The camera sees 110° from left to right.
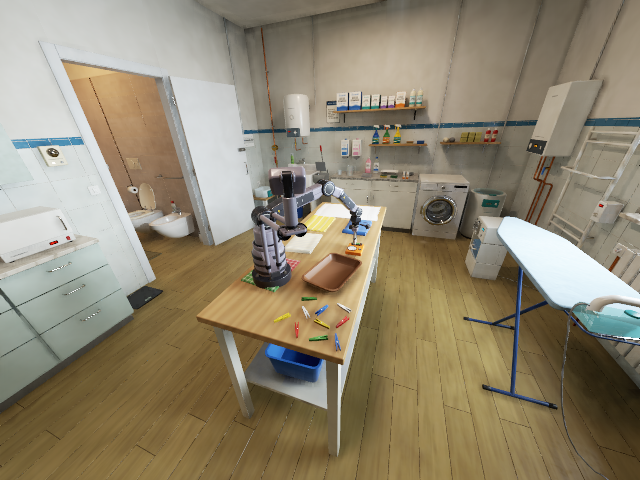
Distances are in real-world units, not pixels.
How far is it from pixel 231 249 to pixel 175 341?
1.60m

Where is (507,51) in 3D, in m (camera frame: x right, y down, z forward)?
(2.279, -2.291, 2.748)

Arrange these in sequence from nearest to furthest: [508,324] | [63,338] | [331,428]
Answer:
[331,428], [63,338], [508,324]

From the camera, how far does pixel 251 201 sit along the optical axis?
3859 millimetres

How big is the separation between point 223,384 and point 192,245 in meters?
2.49

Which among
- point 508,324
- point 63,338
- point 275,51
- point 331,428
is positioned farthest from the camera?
point 275,51

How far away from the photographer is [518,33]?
2657mm

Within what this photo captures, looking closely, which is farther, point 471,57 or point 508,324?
point 471,57

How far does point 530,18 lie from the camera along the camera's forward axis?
2.58 metres

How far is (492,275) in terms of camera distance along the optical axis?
8.101 ft

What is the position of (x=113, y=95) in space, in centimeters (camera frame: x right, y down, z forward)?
(-281.6, -197.0, 308.3)

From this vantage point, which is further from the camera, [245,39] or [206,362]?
[245,39]

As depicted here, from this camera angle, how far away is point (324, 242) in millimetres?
1563

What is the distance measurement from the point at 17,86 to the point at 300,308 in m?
2.57

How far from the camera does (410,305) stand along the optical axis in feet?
7.18

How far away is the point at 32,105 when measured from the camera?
1684mm

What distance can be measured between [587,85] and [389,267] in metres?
2.48

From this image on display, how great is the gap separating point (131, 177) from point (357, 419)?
14.872 feet

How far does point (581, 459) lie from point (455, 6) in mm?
4260

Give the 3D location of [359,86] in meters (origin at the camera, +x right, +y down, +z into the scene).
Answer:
(0.595, -2.312, 3.406)

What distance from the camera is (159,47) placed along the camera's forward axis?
8.060 ft

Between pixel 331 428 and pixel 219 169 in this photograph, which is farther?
pixel 219 169

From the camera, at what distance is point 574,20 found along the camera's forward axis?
8.143 feet
